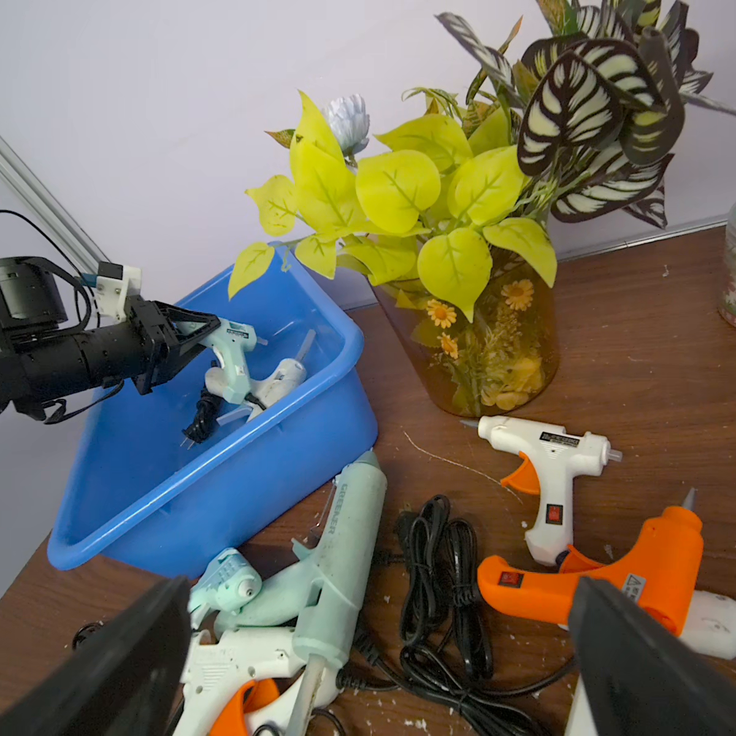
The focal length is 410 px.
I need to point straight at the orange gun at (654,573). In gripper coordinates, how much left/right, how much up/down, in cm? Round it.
Right by 15 cm, down by 10 cm.

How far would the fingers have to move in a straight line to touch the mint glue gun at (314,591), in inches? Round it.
9 in.

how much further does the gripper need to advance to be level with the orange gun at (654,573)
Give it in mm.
94 mm.

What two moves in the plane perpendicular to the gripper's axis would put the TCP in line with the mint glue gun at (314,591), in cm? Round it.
Left by 4 cm, down by 18 cm.

